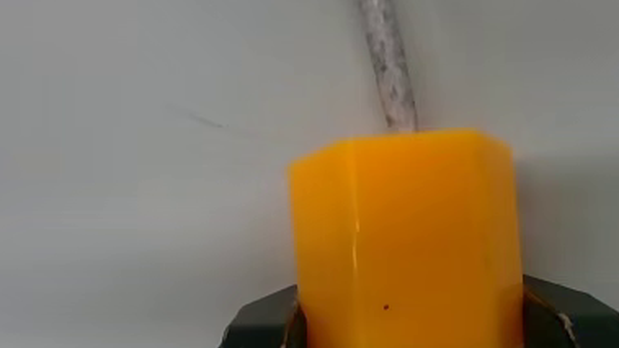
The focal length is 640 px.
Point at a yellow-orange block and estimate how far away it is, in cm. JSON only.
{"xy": [405, 226], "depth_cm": 7.7}
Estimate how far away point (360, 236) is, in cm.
7.8
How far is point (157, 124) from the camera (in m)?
0.106
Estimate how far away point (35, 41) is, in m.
0.108
